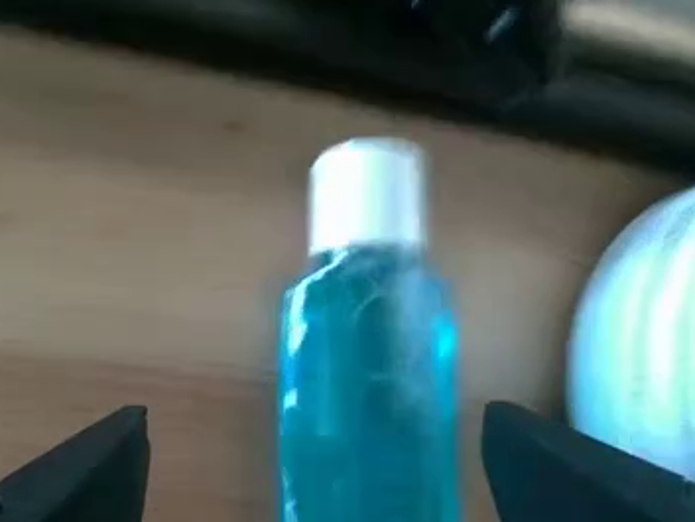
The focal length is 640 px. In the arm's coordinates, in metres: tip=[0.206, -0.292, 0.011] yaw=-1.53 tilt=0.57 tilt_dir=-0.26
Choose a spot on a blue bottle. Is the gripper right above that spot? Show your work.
Blue bottle: pixel (369, 456)
Going straight down, the gripper lands at: (328, 424)
Offset right in the picture ~ 0.006 m
Offset up in the picture ~ -0.005 m
Picture right, in the arm's axes = (cos(yaw), sin(yaw)) = (cos(-1.53), sin(-1.53)) = (0.041, -0.999)
Picture up, in the arm's axes = (-sin(yaw), cos(yaw)) = (0.999, 0.041)
Move = offset right * picture right + offset up * picture up = 0.006 * (0.041, -0.999) + (-0.005) * (0.999, 0.041) = (-0.005, -0.006) m
Target = tip + move = (0.206, -0.292) + (-0.005, -0.006) = (0.201, -0.298) m
Length of the move = sqrt((-0.005)**2 + (-0.006)**2) = 0.008 m
Lined up (within 0.02 m)? 0.008 < 0.02, so yes
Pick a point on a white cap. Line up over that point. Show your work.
White cap: pixel (369, 195)
Going straight down, the gripper lands at: (328, 424)
Offset right in the picture ~ 0.006 m
Offset up in the picture ~ 0.039 m
Picture right, in the arm's axes = (cos(yaw), sin(yaw)) = (cos(-1.53), sin(-1.53)) = (0.041, -0.999)
Picture up, in the arm's axes = (-sin(yaw), cos(yaw)) = (0.999, 0.041)
Move = offset right * picture right + offset up * picture up = 0.006 * (0.041, -0.999) + 0.039 * (0.999, 0.041) = (0.039, -0.004) m
Target = tip + move = (0.206, -0.292) + (0.039, -0.004) = (0.245, -0.296) m
Length of the move = sqrt(0.039**2 + (-0.004)**2) = 0.039 m
Lined up to begin with (within 0.02 m)? 0.039 >= 0.02, so no
